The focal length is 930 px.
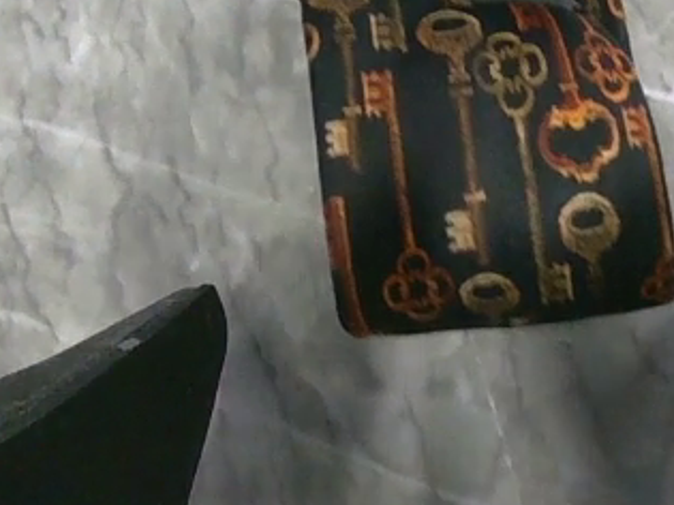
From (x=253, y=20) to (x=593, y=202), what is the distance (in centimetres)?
8.2

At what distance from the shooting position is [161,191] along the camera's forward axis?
17.6 cm

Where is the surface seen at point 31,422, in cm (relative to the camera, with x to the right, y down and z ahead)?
(-2.9, 1.6, 9.8)

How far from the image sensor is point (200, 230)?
173 mm

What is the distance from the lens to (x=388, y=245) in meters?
0.133

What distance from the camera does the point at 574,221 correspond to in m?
0.129

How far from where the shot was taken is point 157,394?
12.8 cm

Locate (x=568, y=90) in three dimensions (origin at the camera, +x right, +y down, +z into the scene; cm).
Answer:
(3.4, -2.4, 13.3)

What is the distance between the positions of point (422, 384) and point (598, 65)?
60 millimetres

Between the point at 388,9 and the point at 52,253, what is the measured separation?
7.8cm

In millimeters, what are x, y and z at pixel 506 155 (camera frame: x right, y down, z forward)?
(25, -14, 132)

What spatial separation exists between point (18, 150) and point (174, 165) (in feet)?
0.101

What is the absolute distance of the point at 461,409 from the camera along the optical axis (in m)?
0.154

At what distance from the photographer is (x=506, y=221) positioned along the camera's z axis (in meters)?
0.131

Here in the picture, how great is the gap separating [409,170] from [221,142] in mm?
53

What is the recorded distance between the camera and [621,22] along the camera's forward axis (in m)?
0.145

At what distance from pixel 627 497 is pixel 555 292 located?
0.128 ft

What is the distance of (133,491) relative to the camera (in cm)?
12.2
